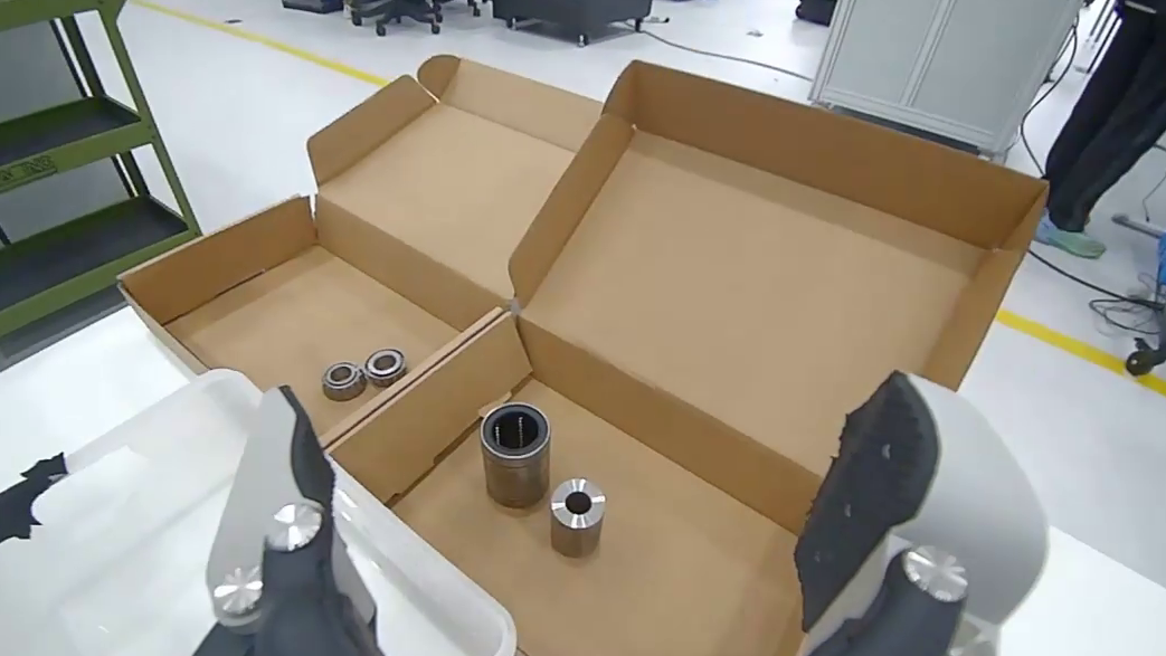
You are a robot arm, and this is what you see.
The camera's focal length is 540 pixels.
Please estimate the real-world length of the dark cylinder sleeve, taking its longest visible dimension.
3.2 in.
distance camera the dark cylinder sleeve
14.5 in.
How much distance lies between the small silver bushing at (580, 521) and the dark cylinder sleeve at (515, 456), point to point?
2.5 in.
Does the dark cylinder sleeve have a width larger than 0.96 in? (yes/no)
Yes.
